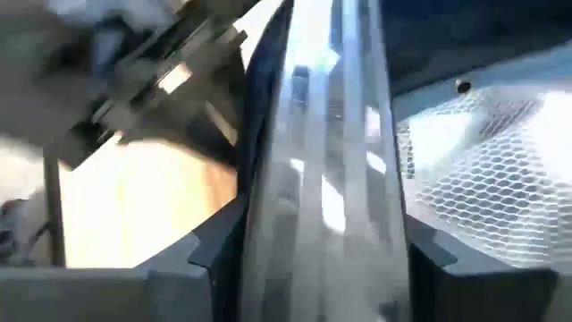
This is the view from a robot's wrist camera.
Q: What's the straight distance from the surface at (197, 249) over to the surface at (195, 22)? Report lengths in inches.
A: They're about 3.8 in apart.
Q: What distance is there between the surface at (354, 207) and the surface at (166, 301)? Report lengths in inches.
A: Looks like 1.8 in.
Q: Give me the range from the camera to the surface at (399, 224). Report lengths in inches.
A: The surface at (399, 224) sits about 2.7 in away.
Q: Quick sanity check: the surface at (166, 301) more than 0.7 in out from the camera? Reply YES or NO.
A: YES
